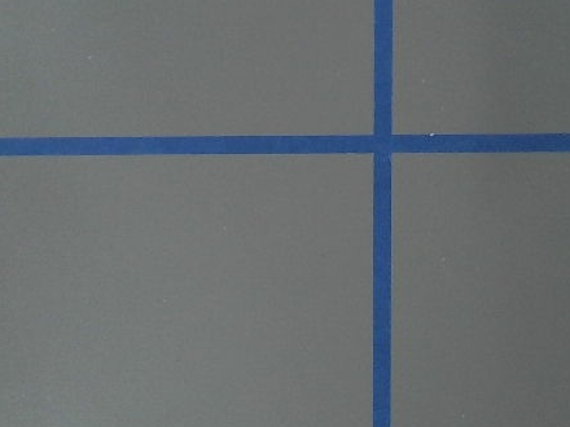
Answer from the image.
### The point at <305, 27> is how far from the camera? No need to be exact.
340 mm.

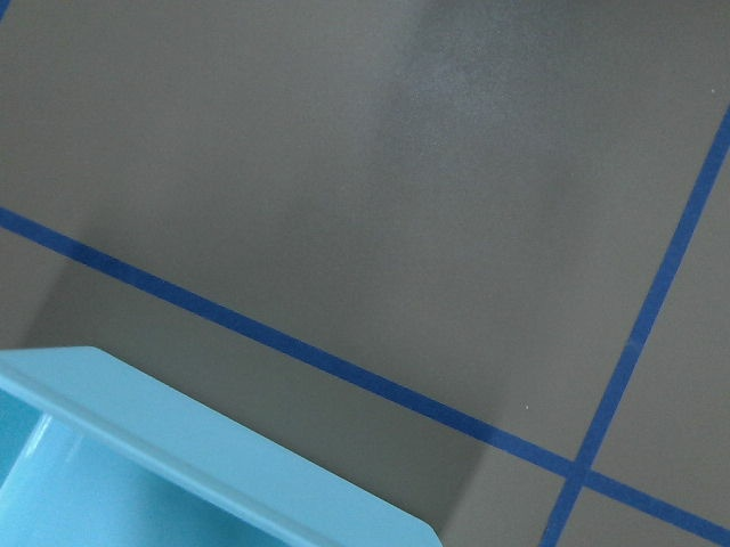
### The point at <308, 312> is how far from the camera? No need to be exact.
288 mm.

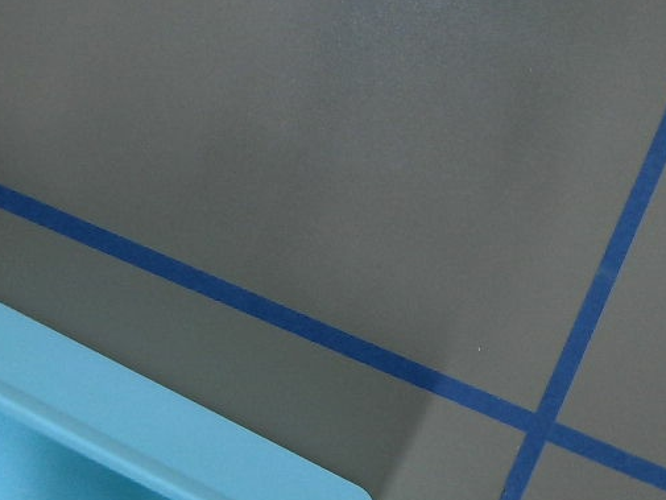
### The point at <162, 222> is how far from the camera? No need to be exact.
275 mm.

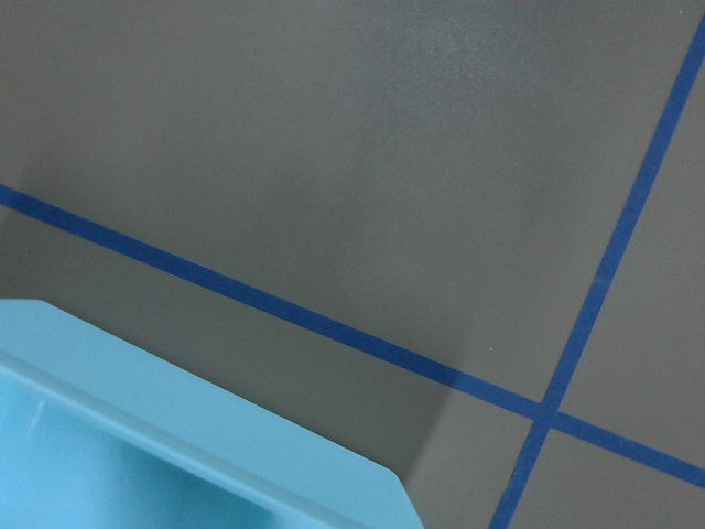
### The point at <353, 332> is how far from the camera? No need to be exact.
269 mm.

